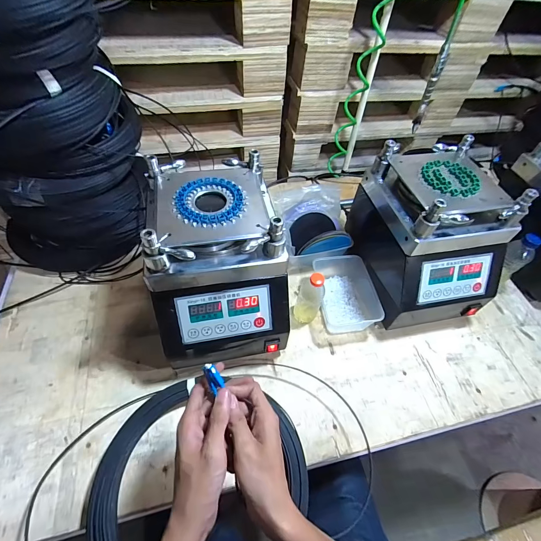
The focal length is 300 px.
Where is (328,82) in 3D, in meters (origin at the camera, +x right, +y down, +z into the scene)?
(0.166, -0.535, 0.842)

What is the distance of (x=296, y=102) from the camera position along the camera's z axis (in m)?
0.89

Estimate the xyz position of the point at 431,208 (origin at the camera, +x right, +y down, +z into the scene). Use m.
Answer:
(0.259, -0.101, 0.479)

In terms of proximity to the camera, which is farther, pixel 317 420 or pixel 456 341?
pixel 456 341

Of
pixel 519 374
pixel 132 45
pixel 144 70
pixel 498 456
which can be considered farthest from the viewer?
pixel 498 456

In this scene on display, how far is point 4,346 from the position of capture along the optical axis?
583 millimetres

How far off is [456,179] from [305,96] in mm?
519

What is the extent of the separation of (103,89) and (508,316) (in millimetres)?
995

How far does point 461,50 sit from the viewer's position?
881 millimetres

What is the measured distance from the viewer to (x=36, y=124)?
490mm

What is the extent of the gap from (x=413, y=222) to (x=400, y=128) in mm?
681

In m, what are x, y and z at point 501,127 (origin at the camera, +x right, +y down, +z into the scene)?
(0.896, -0.554, 1.148)

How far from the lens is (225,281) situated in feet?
1.53

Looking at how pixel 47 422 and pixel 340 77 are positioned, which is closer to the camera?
pixel 47 422

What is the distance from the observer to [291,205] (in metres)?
0.70

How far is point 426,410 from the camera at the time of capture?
1.860 feet

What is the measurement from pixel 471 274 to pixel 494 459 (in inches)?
45.82

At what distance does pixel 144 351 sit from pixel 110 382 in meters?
0.08

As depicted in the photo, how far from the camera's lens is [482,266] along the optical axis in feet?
1.89

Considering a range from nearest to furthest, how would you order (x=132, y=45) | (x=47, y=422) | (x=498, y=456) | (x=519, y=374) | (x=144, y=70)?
1. (x=47, y=422)
2. (x=519, y=374)
3. (x=132, y=45)
4. (x=144, y=70)
5. (x=498, y=456)

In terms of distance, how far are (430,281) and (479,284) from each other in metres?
0.12

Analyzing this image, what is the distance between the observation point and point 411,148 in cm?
109.5
